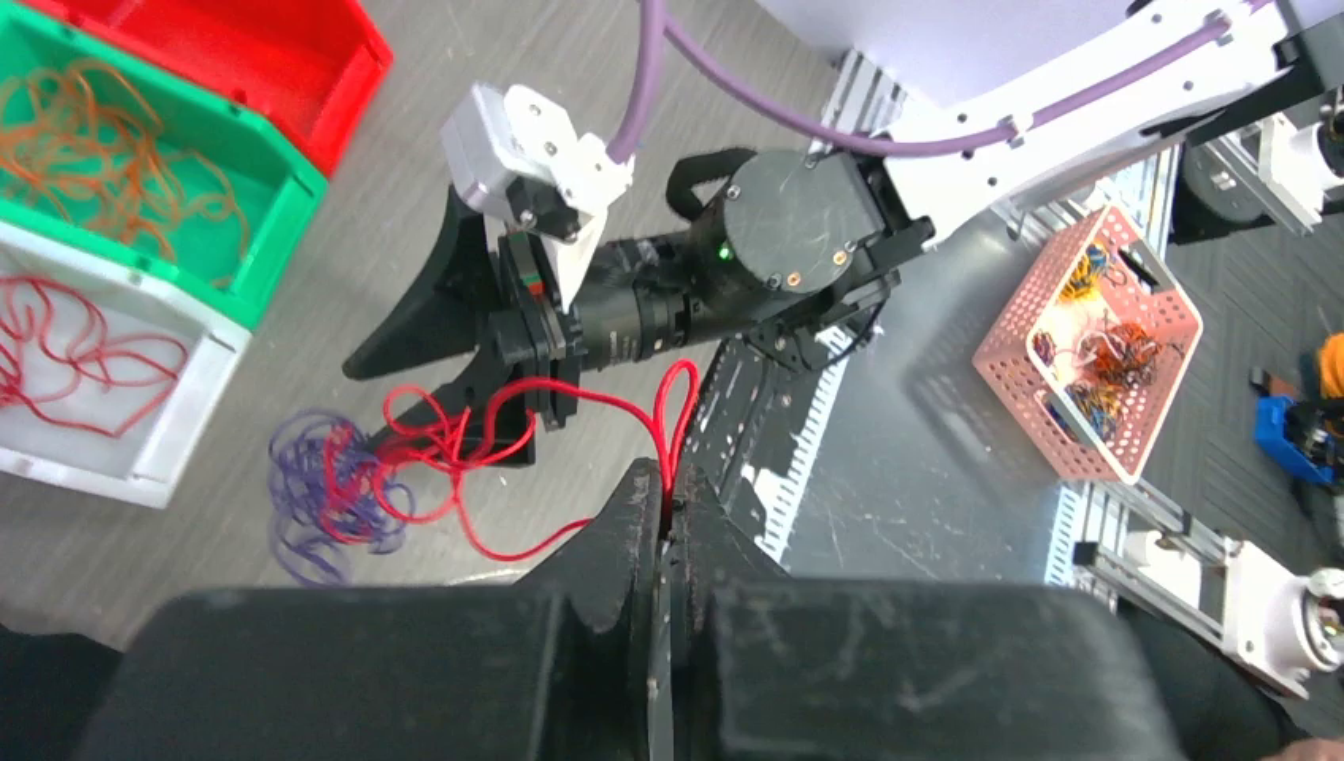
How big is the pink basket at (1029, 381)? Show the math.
Physical size ≈ 23.2 cm
Opposite edges: (1032, 267), (1158, 428)
Size in the image = √((1158 − 1032)² + (428 − 267)²) = 204 px
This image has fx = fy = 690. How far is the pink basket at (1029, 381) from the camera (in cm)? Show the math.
Depth = focal length × physical size / size in the image = 690 × 23.2 / 204 = 78.5 cm
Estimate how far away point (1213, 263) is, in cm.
270.4
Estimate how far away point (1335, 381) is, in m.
2.814
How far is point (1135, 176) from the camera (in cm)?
101.3
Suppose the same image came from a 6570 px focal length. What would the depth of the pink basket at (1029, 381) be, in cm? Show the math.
Depth = focal length × physical size / size in the image = 6570 × 23.2 / 204 = 747.2 cm
